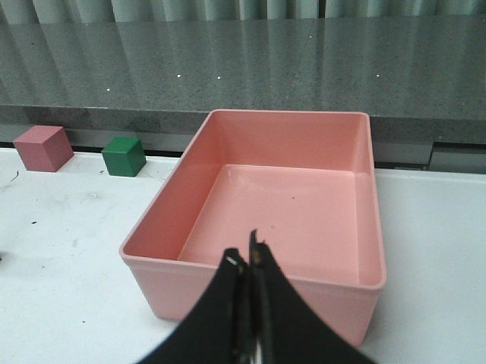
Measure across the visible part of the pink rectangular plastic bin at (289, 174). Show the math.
Real span ≈ 23.5 cm
Opposite edges: (153, 200), (380, 232)
Apparent span = sqrt((380 - 153)^2 + (232 - 200)^2) = 229 px
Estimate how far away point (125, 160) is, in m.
0.62
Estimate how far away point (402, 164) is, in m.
0.60
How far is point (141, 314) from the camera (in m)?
0.41
